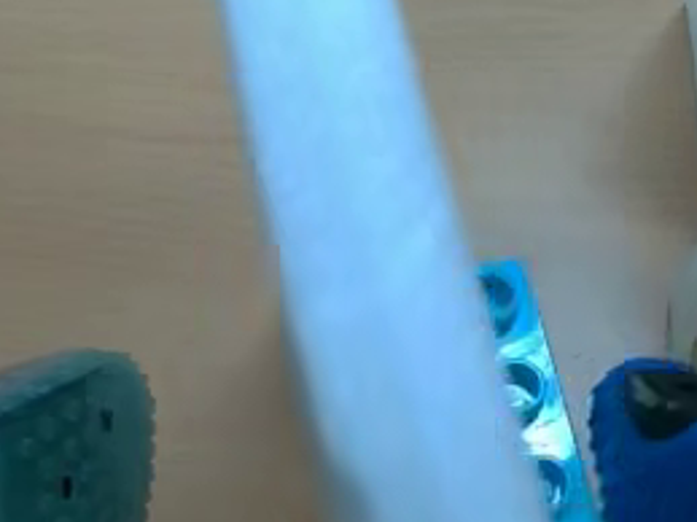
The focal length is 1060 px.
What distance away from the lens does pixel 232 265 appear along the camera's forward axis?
21.1 cm

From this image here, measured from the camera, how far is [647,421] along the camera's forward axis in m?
0.12

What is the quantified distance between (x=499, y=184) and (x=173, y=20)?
0.08m

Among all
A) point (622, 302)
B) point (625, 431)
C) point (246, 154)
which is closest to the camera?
point (625, 431)

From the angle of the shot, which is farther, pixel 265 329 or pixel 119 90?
pixel 119 90

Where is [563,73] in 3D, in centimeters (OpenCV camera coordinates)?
(4.6, -4.0, 22.8)

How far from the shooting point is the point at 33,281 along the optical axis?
211mm

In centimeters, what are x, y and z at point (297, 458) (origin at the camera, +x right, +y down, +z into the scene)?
(-0.9, 3.6, 19.2)

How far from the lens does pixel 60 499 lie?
0.407 ft

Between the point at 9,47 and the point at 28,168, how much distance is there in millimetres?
31

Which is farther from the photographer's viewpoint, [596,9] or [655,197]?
[596,9]

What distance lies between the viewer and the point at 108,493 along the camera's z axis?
0.14 metres

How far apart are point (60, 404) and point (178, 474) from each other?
71 millimetres

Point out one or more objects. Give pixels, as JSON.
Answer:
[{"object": "card", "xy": [402, 404]}]

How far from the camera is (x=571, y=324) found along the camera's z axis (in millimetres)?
201

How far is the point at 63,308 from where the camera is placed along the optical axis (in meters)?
0.21

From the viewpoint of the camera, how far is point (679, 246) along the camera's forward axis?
8.15 inches

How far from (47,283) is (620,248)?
112mm
